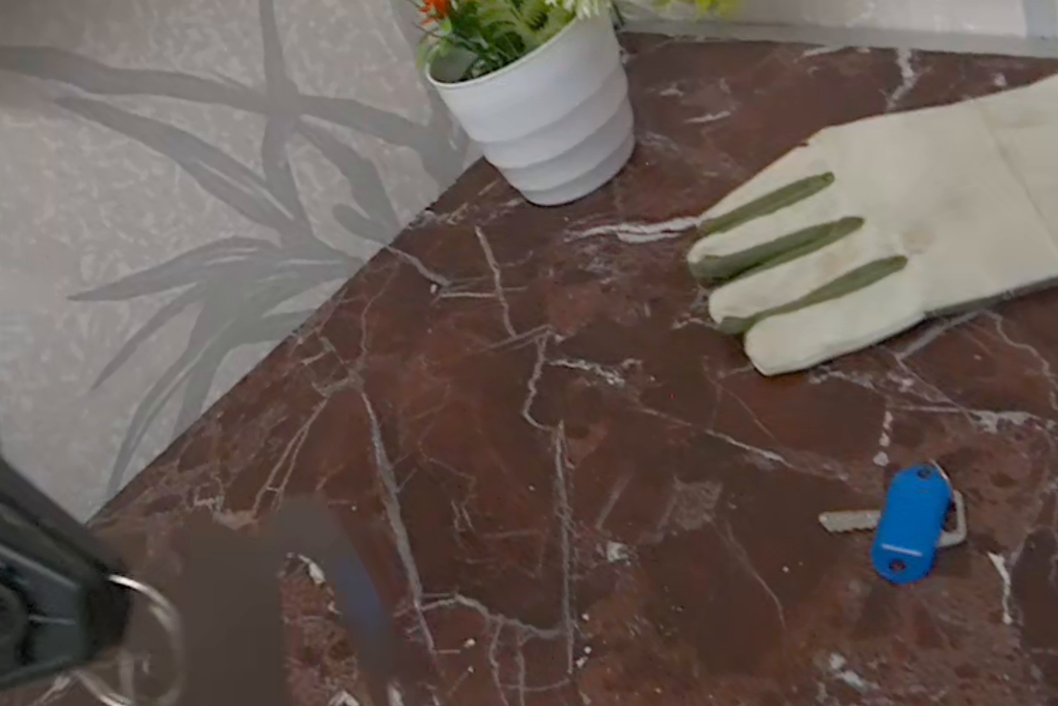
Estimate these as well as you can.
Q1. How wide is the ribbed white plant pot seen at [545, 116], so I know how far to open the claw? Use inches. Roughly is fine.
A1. 4 inches.

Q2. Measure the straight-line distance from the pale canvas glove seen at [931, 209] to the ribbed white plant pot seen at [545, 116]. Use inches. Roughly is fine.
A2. 9 inches.

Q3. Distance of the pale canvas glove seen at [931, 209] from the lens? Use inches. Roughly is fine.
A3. 19 inches.

